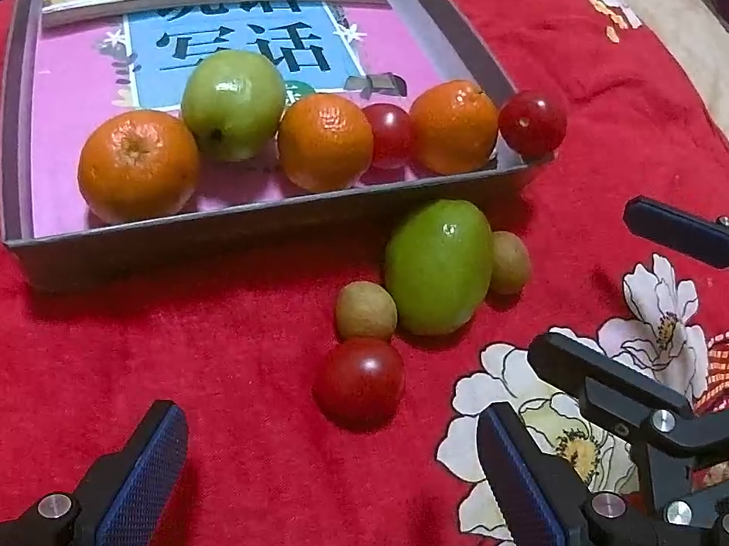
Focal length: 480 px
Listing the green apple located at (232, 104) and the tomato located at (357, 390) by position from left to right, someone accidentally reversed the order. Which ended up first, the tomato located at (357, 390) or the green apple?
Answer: The tomato.
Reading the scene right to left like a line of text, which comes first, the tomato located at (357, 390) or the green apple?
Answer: The tomato.
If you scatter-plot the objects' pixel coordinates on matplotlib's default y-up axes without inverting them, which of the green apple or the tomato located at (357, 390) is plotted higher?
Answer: The tomato.
